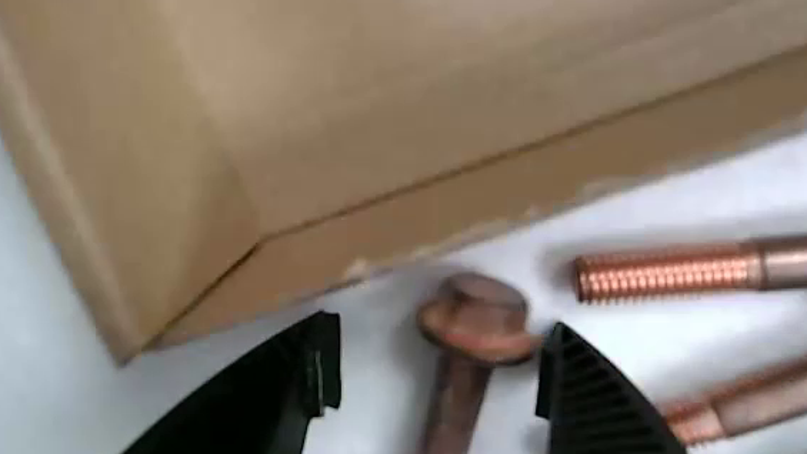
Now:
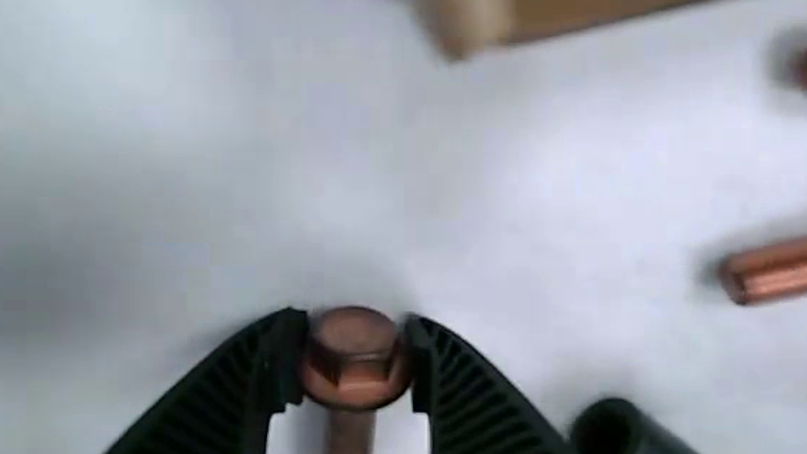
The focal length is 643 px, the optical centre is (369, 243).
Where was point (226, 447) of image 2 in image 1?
on the gripper
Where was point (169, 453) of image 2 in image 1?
on the gripper
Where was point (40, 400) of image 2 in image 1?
out of view
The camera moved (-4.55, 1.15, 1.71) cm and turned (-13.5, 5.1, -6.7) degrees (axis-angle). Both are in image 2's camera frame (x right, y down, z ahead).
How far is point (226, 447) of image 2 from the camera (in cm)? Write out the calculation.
Same point in image 1: it moves with the camera, so can't triangulate
Depth ≈ 9.3 cm
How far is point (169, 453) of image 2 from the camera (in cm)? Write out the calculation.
Same point in image 1: it moves with the camera, so can't triangulate
Depth ≈ 9.1 cm
